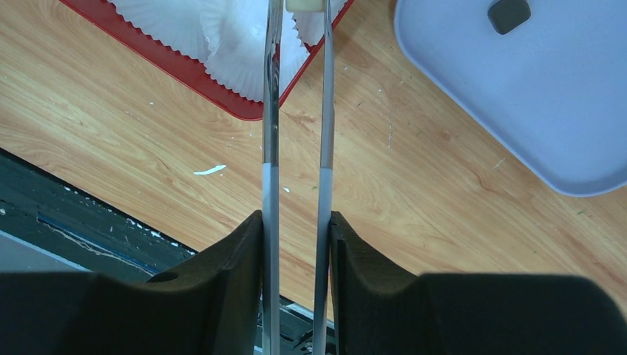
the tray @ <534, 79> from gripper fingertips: 19cm.
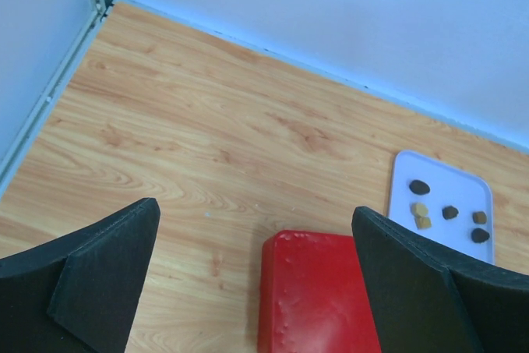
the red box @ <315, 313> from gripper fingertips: 36cm.
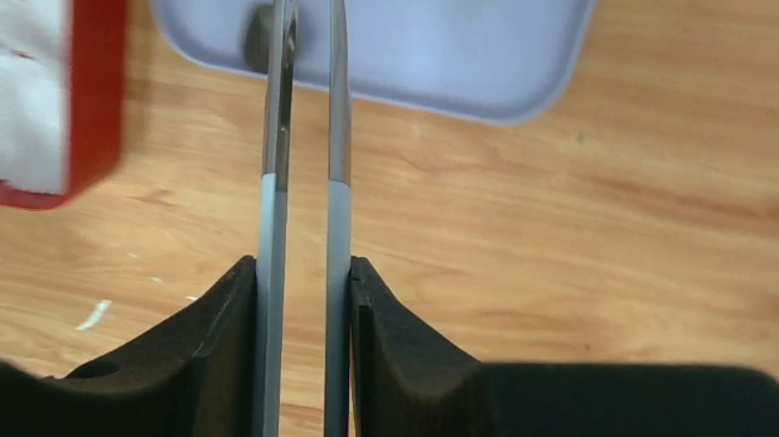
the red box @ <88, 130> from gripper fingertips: 18cm.
